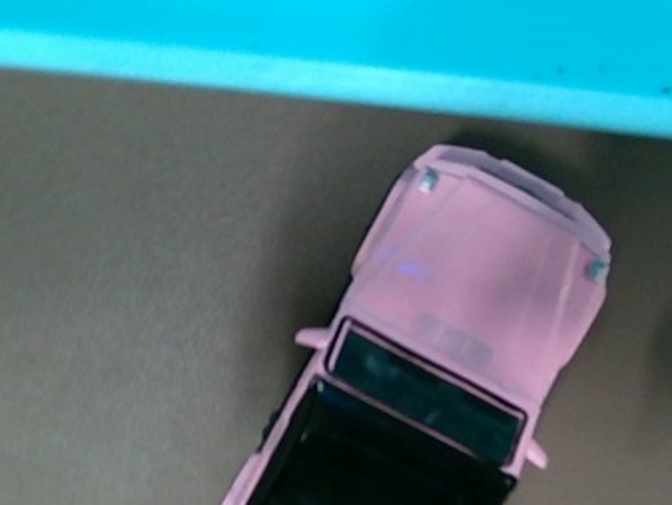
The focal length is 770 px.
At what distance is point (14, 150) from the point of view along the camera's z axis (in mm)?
199

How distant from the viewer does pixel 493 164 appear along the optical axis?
172 mm

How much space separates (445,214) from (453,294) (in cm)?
1.7

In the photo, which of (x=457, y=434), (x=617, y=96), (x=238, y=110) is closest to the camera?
(x=457, y=434)

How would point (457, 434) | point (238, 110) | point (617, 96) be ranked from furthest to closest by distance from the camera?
point (238, 110)
point (617, 96)
point (457, 434)

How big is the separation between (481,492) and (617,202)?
0.08 m

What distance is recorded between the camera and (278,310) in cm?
19.5

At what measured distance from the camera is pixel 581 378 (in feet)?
0.61

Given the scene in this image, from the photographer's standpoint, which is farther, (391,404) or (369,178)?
(369,178)

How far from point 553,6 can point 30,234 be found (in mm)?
139

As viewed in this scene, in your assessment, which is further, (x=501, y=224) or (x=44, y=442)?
(x=44, y=442)

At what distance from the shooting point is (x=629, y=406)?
0.607 ft

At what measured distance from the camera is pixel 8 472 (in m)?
0.21

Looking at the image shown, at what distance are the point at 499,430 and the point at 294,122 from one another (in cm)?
8.7

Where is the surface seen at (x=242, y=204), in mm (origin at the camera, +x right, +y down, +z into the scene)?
(-22, -12, 192)

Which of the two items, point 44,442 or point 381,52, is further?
point 44,442

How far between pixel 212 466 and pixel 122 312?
0.149 ft

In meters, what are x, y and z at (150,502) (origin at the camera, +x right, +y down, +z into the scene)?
(-0.048, 0.065, 0.206)

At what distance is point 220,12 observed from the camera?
183mm

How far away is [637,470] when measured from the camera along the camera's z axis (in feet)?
0.61

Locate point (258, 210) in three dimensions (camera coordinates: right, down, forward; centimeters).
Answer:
(-1.8, -1.0, 19.2)

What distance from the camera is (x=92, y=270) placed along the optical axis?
200 millimetres

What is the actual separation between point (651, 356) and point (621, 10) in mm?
83
